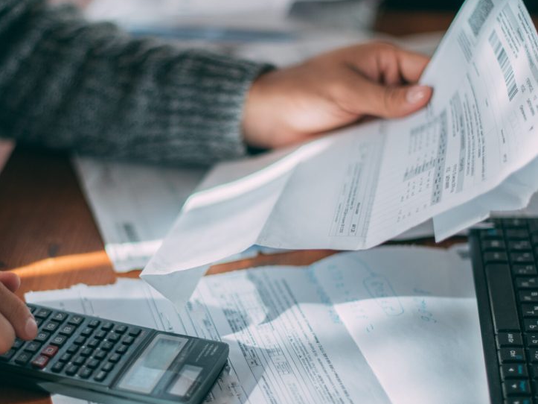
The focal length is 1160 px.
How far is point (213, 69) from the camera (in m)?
0.935
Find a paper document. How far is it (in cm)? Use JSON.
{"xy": [309, 344], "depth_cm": 71.8}
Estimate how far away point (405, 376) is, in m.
0.689
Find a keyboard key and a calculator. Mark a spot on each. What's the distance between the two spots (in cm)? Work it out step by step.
Keyboard key: at (501, 297), depth ≈ 73.5 cm
Calculator: at (111, 364), depth ≈ 68.3 cm
Gap across the image ≈ 24.6 cm
Depth gap = 73.5 - 68.3 = 5.2 cm
Straight-line distance = √(gap across the image² + depth gap²) = √(24.6² + 5.2²) = 25.1 cm
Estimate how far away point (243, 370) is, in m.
0.695
